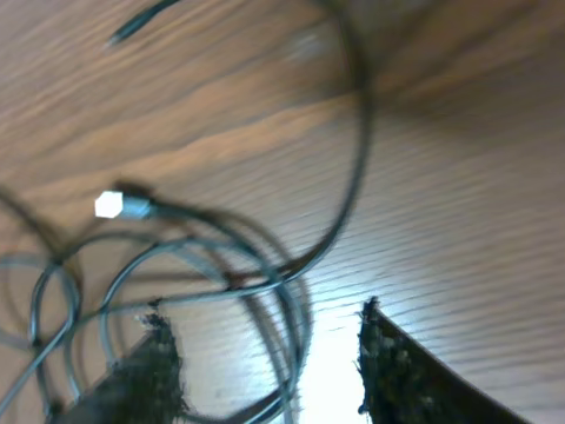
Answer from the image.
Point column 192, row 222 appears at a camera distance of 22.3 centimetres.
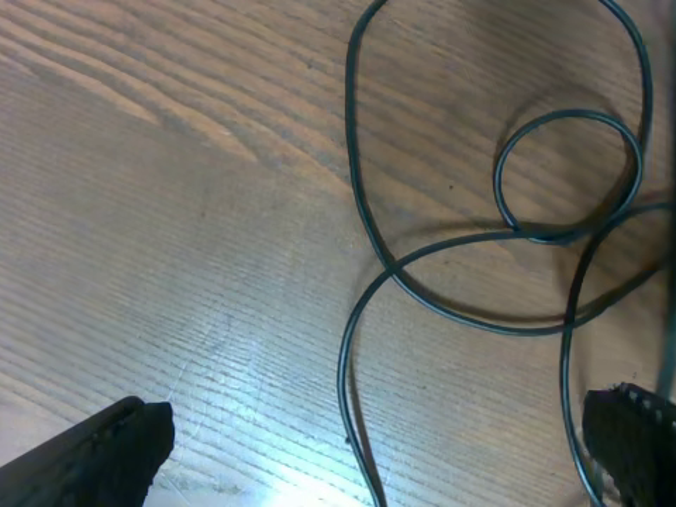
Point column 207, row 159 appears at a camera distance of 27.1 centimetres.
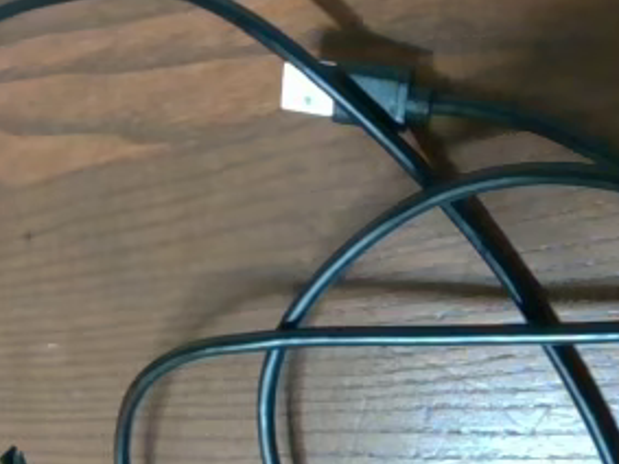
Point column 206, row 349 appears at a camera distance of 19.1 centimetres.
